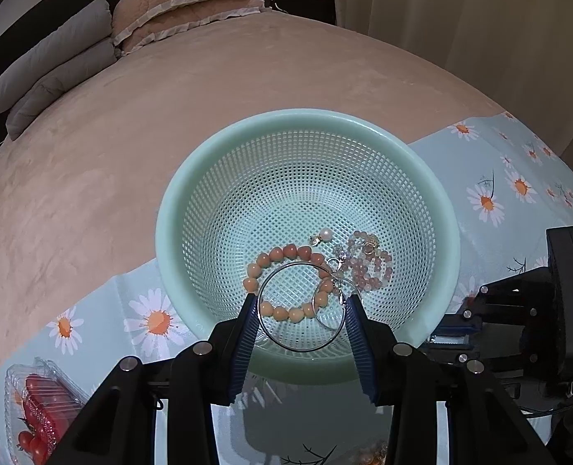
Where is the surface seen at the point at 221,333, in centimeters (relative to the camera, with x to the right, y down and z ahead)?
(-2.5, 3.8, 8.9)

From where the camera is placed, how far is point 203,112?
349 millimetres

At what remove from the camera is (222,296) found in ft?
0.628

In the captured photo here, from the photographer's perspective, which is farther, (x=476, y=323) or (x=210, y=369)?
(x=476, y=323)

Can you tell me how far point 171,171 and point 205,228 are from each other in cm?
12.8

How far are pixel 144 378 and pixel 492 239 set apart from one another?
326 mm

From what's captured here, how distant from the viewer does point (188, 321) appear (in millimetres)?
125

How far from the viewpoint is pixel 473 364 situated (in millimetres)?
59

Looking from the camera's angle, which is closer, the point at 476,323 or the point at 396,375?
the point at 396,375

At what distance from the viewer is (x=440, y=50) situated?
0.791 metres

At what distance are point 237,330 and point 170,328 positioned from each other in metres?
0.132

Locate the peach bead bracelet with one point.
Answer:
[289, 283]

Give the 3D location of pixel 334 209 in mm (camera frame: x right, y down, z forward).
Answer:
(46, -22, 246)

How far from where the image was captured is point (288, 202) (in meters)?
0.250

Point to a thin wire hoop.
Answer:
(298, 305)

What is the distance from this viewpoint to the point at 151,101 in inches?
15.49

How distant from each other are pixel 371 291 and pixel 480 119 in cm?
42.7

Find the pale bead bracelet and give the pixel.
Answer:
(368, 264)

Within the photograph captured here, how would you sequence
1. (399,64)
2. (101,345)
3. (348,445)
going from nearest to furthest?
(348,445), (101,345), (399,64)

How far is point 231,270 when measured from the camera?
8.49 inches
